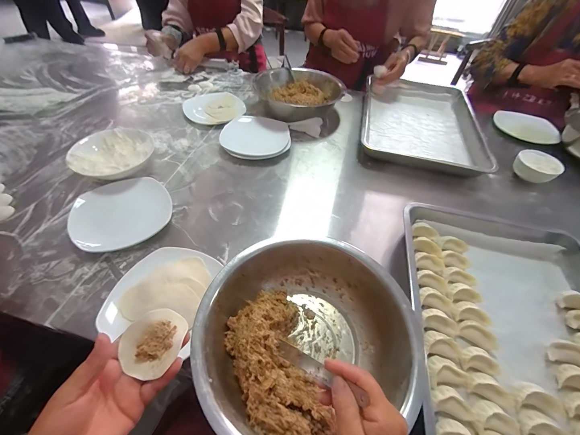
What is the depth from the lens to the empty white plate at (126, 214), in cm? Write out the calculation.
Edges: (67, 232), (171, 198)
Physical span parallel to the image plane ≈ 22.2 cm
Span in pixels = √((171 - 67)² + (232 - 198)²) = 109 px
Focal length ≈ 260 px
Depth = focal length × physical span / span in pixels = 260 × 22.2 / 109 = 53.0 cm
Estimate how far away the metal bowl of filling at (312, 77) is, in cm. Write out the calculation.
Edges: (253, 88), (346, 89)
Physical span parallel to the image plane ≈ 29.0 cm
Span in pixels = √((346 - 253)² + (89 - 88)²) = 93 px
Depth = focal length × physical span / span in pixels = 260 × 29.0 / 93 = 81.1 cm
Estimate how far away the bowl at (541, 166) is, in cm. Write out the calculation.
Edges: (515, 156), (563, 172)
Physical span parallel to the image plane ≈ 13.1 cm
Span in pixels = √((563 - 515)² + (172 - 156)²) = 51 px
Depth = focal length × physical span / span in pixels = 260 × 13.1 / 51 = 66.8 cm
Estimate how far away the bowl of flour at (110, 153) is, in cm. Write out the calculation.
Edges: (66, 163), (154, 146)
Physical span parallel to the image plane ≈ 21.0 cm
Span in pixels = √((154 - 66)² + (163 - 146)²) = 90 px
Depth = focal length × physical span / span in pixels = 260 × 21.0 / 90 = 60.7 cm
